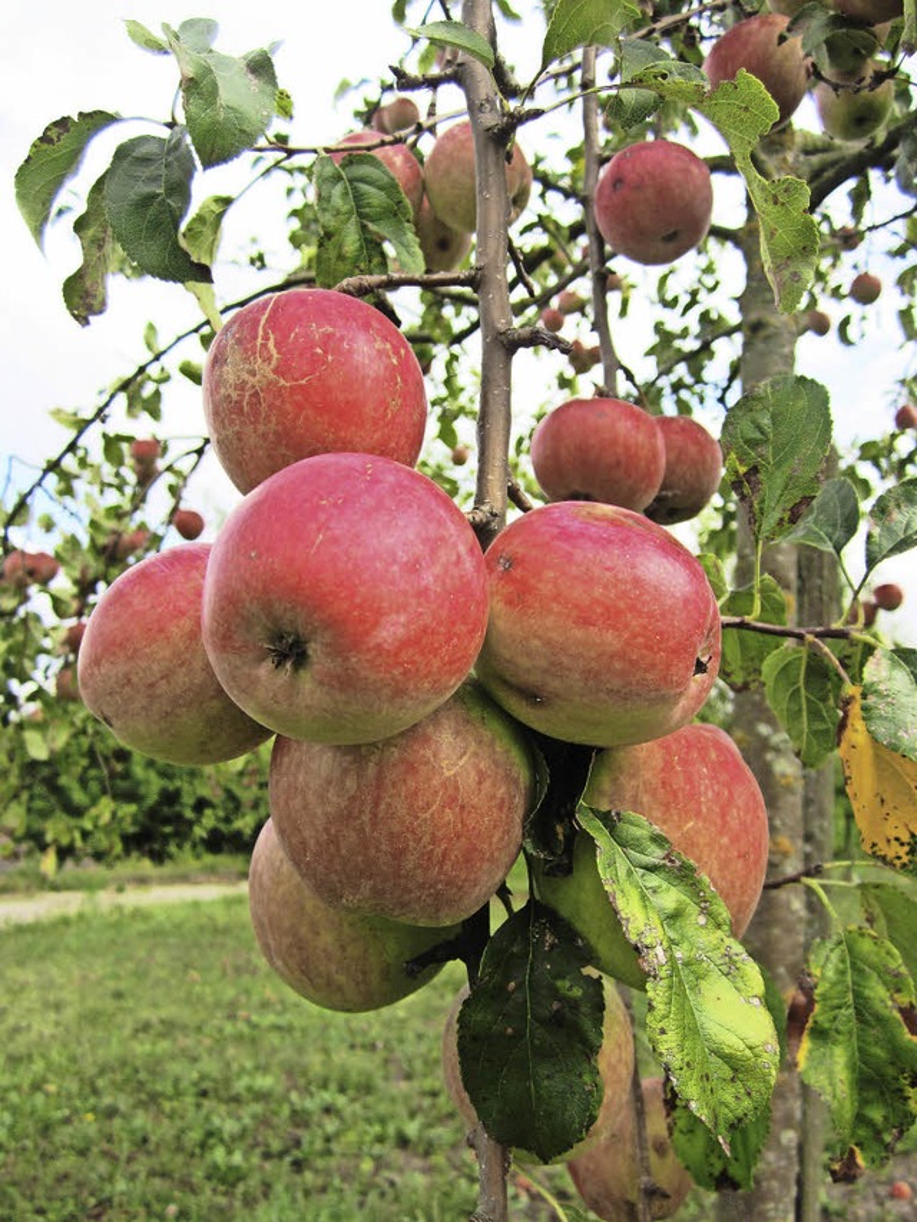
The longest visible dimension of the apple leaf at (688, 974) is 0.085 m.
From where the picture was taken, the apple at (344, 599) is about 0.357 m away.
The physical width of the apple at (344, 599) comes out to 0.074 m.
